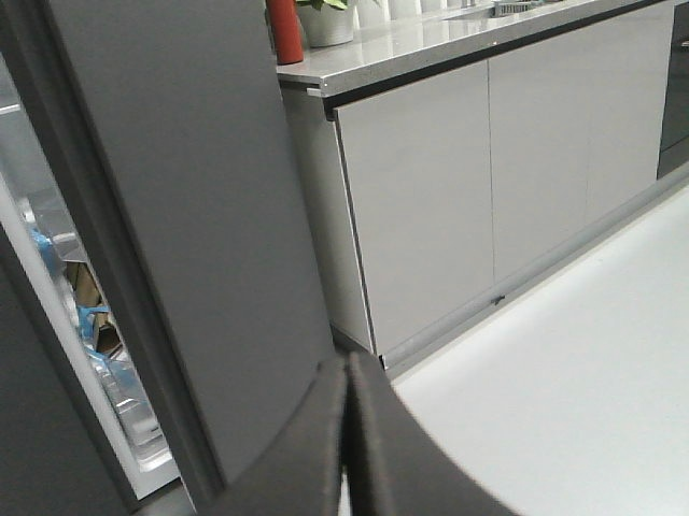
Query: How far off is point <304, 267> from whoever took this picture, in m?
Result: Looks like 1.018 metres.
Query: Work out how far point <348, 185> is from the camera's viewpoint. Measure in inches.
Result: Around 45.2 inches.
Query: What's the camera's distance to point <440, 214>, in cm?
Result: Roughly 136.7 centimetres from the viewpoint.
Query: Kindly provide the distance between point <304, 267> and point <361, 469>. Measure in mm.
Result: Straight line: 937 millimetres.
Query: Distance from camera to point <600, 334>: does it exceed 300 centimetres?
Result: no
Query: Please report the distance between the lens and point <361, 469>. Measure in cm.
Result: Looks like 8.5 centimetres.
